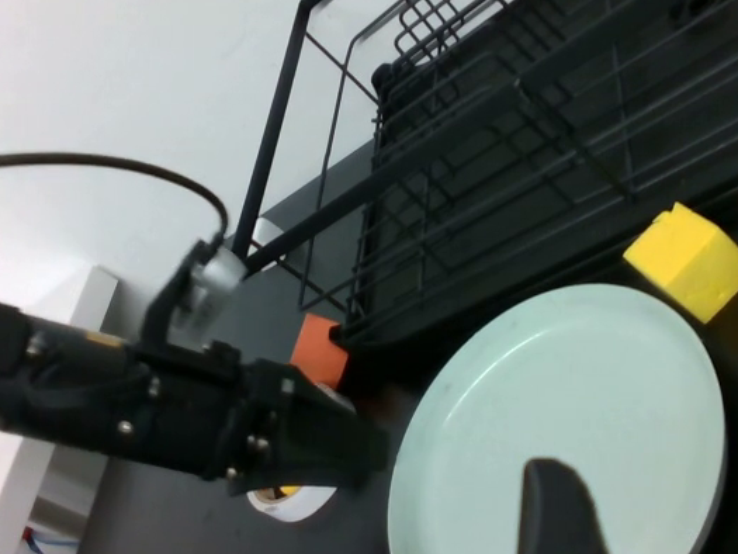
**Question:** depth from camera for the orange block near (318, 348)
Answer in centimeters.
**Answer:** 58.4 centimeters

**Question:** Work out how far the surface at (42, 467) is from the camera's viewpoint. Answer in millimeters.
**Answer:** 885 millimeters

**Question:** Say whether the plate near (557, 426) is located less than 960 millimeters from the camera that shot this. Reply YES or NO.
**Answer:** YES

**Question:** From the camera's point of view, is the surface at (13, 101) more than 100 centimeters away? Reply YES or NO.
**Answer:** NO

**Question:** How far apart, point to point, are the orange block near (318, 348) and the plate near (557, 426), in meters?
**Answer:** 0.201 meters

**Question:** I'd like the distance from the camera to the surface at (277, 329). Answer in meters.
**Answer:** 0.676 meters

